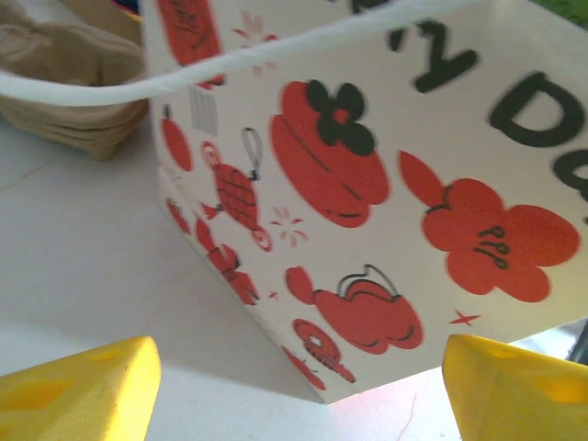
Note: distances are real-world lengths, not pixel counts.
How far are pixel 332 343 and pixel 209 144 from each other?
5.02 inches

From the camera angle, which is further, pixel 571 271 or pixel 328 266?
pixel 328 266

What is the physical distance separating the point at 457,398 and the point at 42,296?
0.884ft

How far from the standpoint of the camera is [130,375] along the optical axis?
0.080 metres

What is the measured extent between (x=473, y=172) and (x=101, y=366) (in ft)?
0.327

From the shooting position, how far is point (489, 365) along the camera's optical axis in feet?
0.240

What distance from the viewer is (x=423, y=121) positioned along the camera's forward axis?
98 millimetres

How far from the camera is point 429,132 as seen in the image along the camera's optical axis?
98mm

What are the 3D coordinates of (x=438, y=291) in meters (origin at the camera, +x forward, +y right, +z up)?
(0.126, 0.051, -0.025)

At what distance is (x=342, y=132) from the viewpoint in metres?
0.121

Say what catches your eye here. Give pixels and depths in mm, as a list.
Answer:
- bag (367, 184): 125 mm

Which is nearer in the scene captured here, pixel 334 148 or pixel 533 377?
pixel 533 377

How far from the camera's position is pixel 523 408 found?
63 millimetres

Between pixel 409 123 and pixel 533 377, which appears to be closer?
pixel 533 377

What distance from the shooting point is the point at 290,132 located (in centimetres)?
13.9

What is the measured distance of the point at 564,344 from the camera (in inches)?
13.93

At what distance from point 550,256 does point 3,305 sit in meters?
0.303

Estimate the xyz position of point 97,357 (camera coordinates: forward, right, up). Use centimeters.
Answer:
(7.9, -4.3, -3.0)
